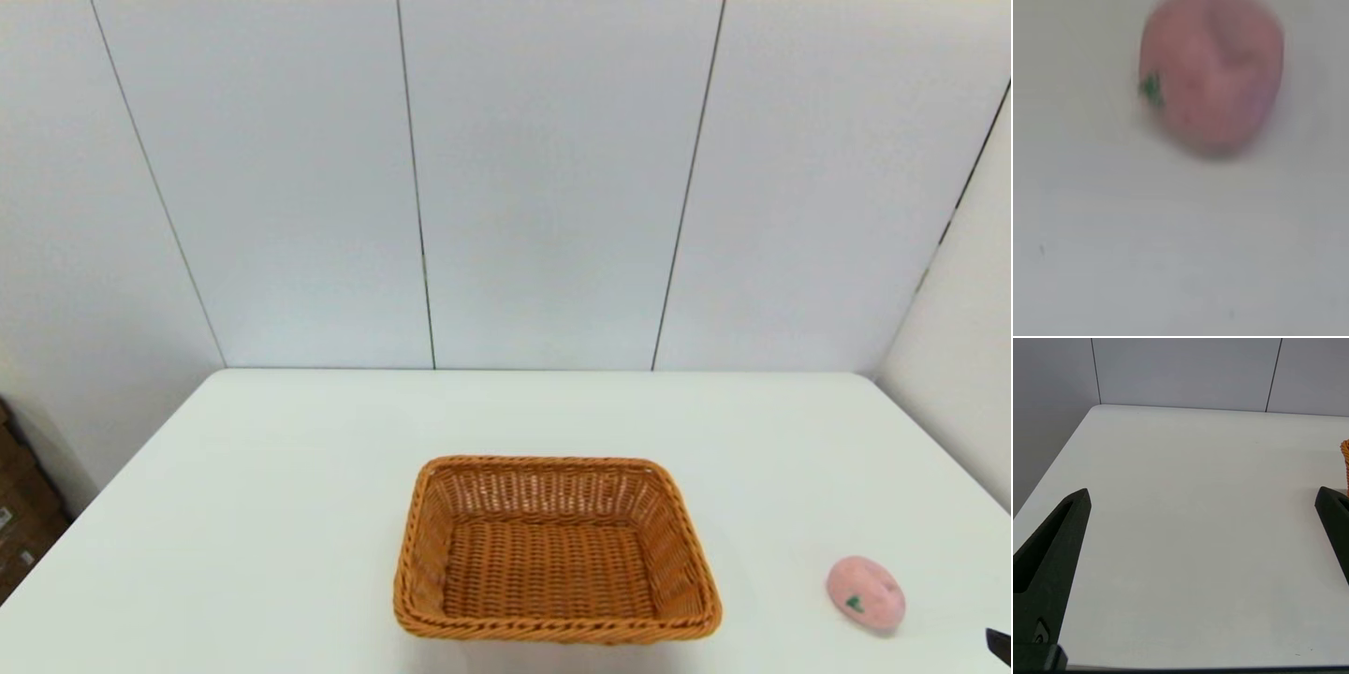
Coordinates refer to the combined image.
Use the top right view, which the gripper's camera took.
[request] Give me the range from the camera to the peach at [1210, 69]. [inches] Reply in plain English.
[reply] The camera is separated from the peach at [1210, 69] by 11.2 in.
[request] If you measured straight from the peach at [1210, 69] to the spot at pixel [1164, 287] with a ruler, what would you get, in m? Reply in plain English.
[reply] As the crow flies, the peach at [1210, 69] to the spot at pixel [1164, 287] is 0.087 m.
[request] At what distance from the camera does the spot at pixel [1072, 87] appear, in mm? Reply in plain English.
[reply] The camera sees the spot at pixel [1072, 87] at a depth of 327 mm.
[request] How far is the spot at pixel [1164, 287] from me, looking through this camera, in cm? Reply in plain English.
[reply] The spot at pixel [1164, 287] is at a depth of 29.6 cm.
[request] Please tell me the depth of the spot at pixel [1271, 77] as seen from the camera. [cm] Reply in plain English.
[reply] The z-distance from the camera to the spot at pixel [1271, 77] is 30.0 cm.
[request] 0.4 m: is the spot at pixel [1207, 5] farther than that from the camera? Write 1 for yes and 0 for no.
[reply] 0
